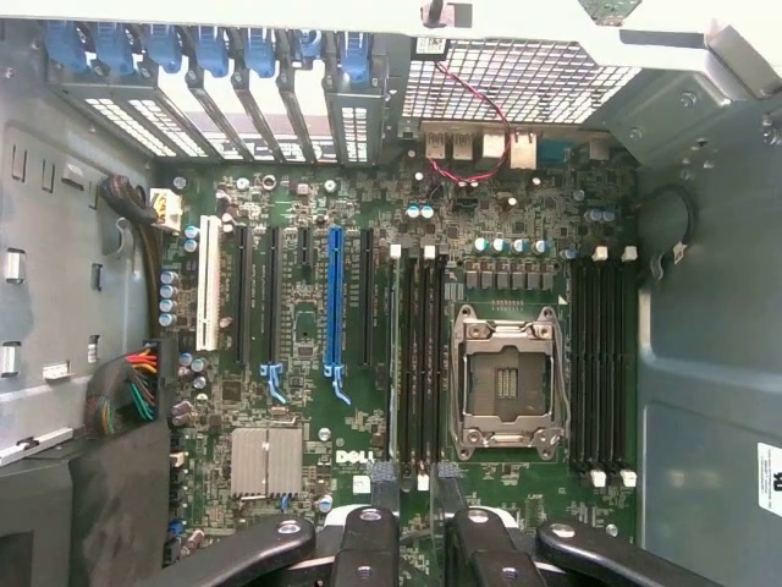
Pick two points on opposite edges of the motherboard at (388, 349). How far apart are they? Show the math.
Real size ~ 30.5 cm
Edges: (183, 352), (633, 346)
Apparent size = sqrt((633 - 183)**2 + (352 - 346)**2) = 450 px
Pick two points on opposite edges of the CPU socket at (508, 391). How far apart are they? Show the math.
Real size ~ 8.4 cm
Edges: (508, 321), (508, 446)
Apparent size = 446 - 321 = 125 px
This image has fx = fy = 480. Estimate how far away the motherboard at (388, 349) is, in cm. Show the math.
Depth = focal length * real size / apparent size = 480 * 30.5 / 450 = 32.5 cm
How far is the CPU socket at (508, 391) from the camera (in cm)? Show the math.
Depth = focal length * real size / apparent size = 480 * 8.4 / 125 = 32.3 cm
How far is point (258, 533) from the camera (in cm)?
9.7
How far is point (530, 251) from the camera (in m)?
0.330
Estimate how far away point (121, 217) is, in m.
0.280
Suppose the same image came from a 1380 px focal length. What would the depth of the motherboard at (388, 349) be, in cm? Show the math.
Depth = focal length * real size / apparent size = 1380 * 30.5 / 450 = 93.5 cm
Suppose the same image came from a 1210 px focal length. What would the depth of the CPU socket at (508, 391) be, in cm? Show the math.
Depth = focal length * real size / apparent size = 1210 * 8.4 / 125 = 81.3 cm
